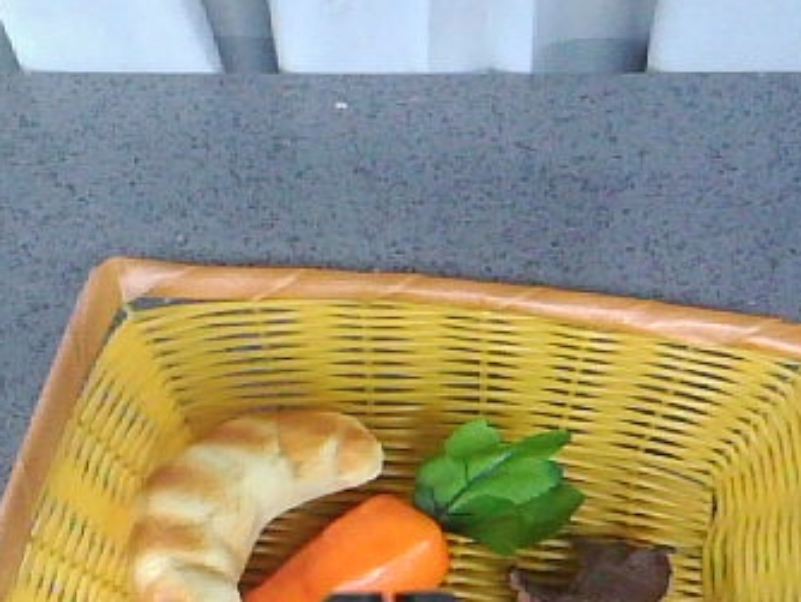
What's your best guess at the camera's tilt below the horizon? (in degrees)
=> roughly 57 deg
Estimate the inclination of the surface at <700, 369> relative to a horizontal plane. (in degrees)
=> roughly 63 deg
